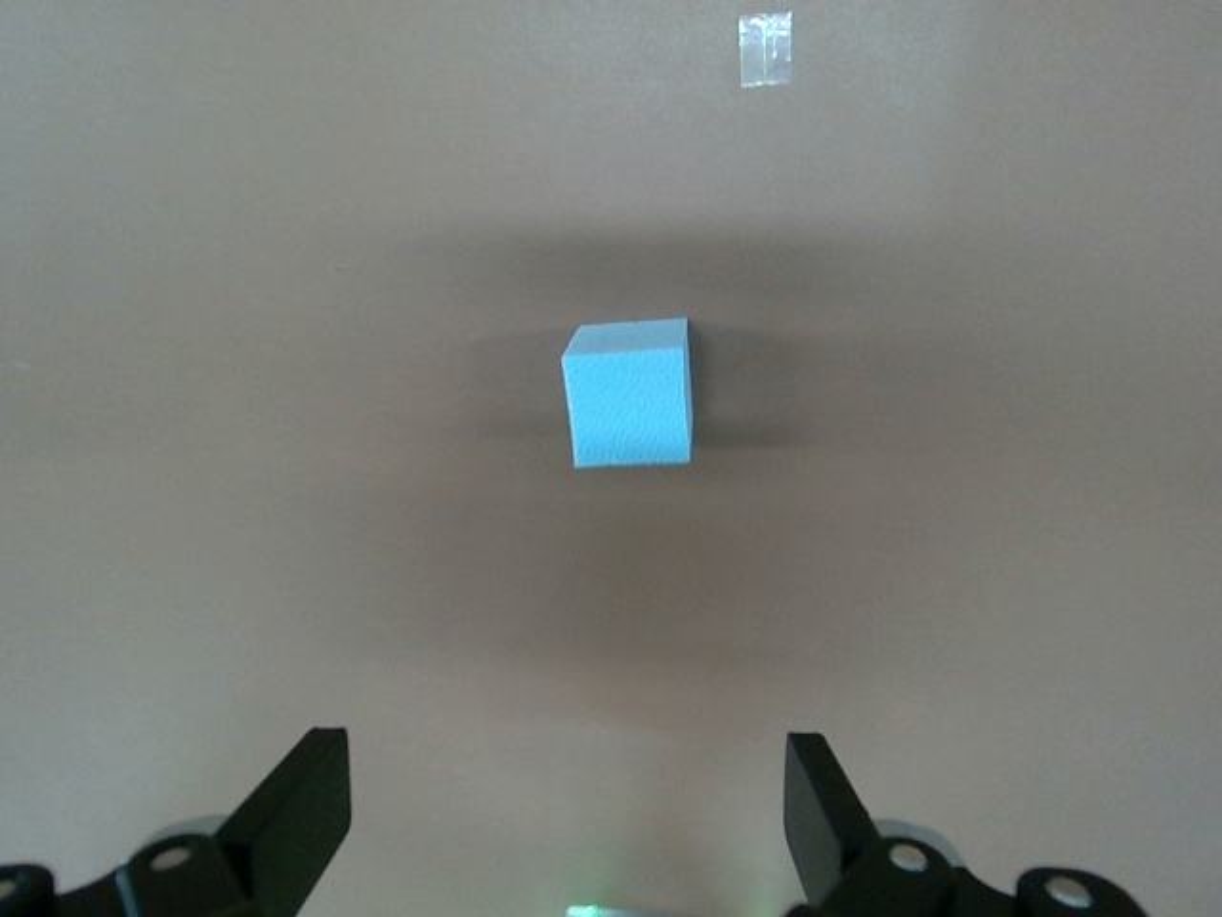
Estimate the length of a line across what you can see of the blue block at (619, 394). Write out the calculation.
Physical size ≈ 6.1 cm
Endpoints: (565, 398), (691, 390)
Size in the image = √((691 − 565)² + (398 − 390)²) = 126 px
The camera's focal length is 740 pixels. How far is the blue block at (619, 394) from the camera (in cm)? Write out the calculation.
Depth = focal length × physical size ÷ size in the image = 740 × 6.1 ÷ 126 = 35.8 cm
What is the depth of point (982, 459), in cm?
42.0
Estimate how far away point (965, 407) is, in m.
0.41
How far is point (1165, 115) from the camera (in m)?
0.34
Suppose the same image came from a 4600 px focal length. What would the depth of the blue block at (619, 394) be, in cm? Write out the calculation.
Depth = focal length × physical size ÷ size in the image = 4600 × 6.1 ÷ 126 = 222.7 cm
